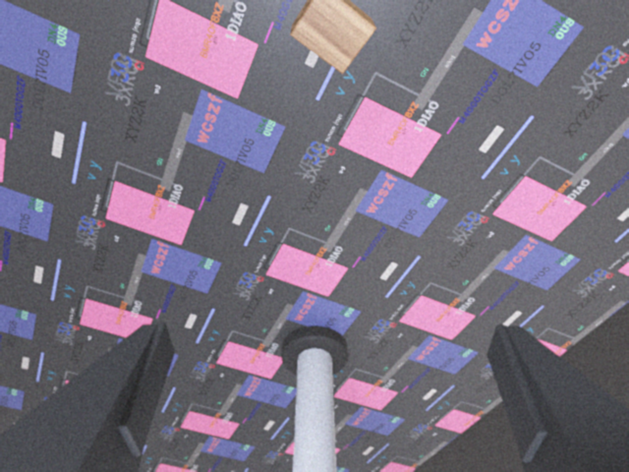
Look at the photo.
is the block @ (333, 30) closer than 62 cm to the camera
Return JSON. Answer: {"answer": true}
Need the farther of the spot at (457, 71) and the spot at (230, 279) from the camera. Return JSON. Answer: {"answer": "spot at (230, 279)"}
Which is closer to the camera if you compare the spot at (94, 181) and the spot at (136, 33)? Return JSON. Answer: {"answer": "spot at (136, 33)"}
I need to know if the spot at (622, 80) is closer than 31 cm to the camera. Return JSON. Answer: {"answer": false}
